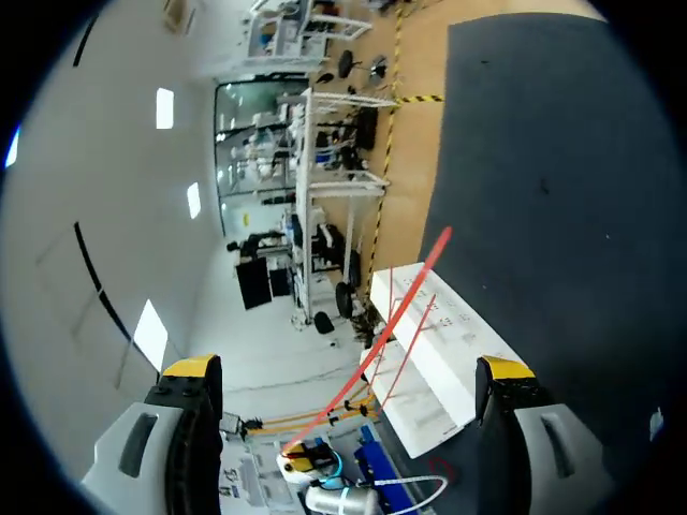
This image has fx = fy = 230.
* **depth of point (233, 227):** 495 cm
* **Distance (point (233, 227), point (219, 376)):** 566 cm
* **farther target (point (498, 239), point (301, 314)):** Point (301, 314)
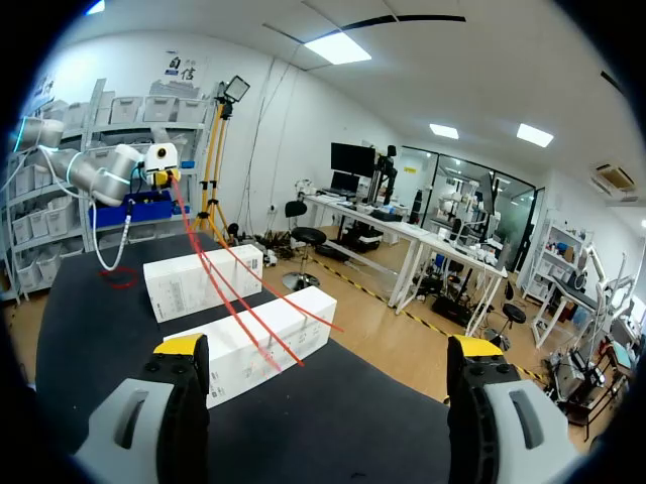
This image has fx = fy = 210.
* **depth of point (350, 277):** 239 cm
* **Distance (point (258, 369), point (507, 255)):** 166 cm
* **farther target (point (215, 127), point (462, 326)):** Point (462, 326)
